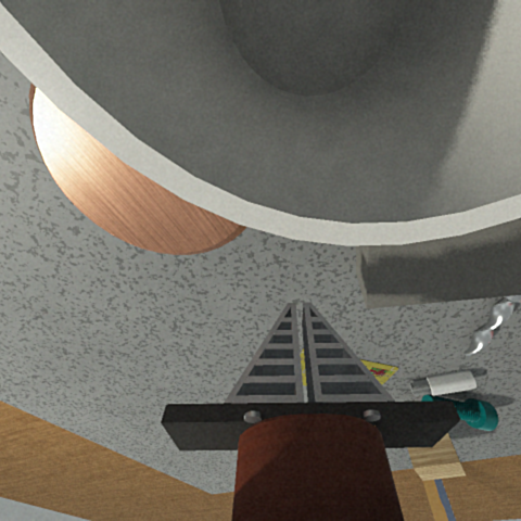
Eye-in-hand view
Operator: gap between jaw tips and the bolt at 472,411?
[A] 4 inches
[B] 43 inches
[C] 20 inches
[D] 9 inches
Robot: D
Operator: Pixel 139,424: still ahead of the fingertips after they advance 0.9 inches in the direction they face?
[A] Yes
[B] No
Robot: A
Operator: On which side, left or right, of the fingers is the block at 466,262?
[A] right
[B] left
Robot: A
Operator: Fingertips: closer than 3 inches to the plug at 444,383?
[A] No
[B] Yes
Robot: A
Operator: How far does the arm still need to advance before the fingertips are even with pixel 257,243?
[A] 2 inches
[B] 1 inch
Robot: A
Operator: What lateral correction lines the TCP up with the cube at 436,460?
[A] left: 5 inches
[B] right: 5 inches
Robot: B
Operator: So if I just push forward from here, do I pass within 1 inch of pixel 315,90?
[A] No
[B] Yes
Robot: A
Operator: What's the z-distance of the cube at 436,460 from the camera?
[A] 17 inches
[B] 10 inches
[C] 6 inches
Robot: B
